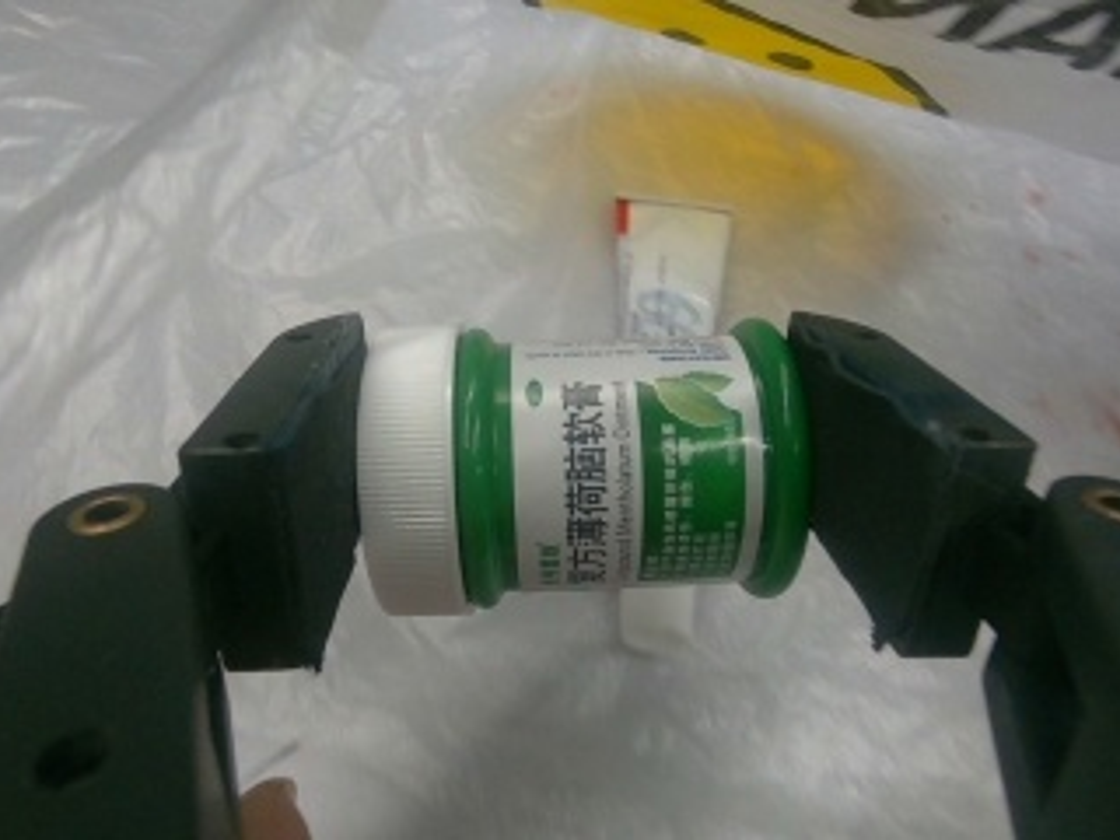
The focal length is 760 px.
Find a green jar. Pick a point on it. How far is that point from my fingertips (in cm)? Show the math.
Where the fingertips would meet: pixel (569, 387), depth ~ 10.8 cm
Green jar: pixel (579, 463), depth ~ 8.4 cm
Forward = object depth - fingertip depth = 8.4 - 10.8 = -2.4 cm
Right of the fingertips ~ 0.0 cm
Down from the fingertips ~ 0.9 cm
Distance = sqrt(forward**2 + right**2 + down**2) = sqrt((-2.4)**2 + 0.0**2 + 0.9**2) = 2.6 cm
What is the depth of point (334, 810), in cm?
13.4
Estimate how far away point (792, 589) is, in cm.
15.8
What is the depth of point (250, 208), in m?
0.208
